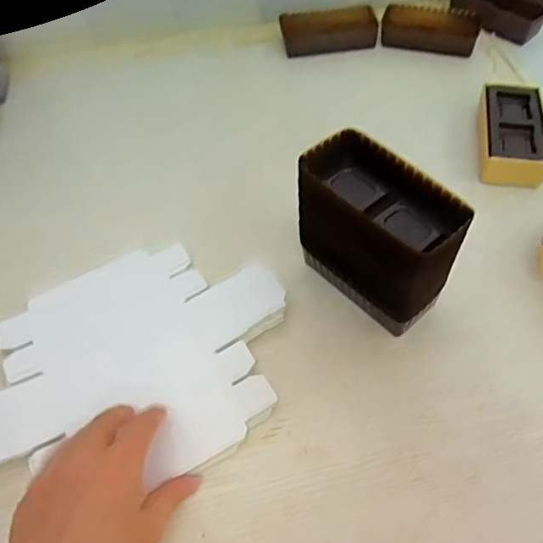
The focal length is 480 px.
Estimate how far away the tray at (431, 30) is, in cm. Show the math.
Opposite edges: (381, 23), (478, 36)
Real size ≈ 11.8 cm
Size in pixels = sqrt((478 - 381)^2 + (36 - 23)^2) = 98 px
Distance = focal length * real size / size in pixels = 480 * 11.8 / 98 = 57.8 cm
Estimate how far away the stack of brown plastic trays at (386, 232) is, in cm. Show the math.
Opposite edges: (297, 160), (449, 274)
Real size ≈ 14.0 cm
Size in pixels = sqrt((449 - 297)^2 + (274 - 160)^2) = 190 px
Distance = focal length * real size / size in pixels = 480 * 14.0 / 190 = 35.4 cm
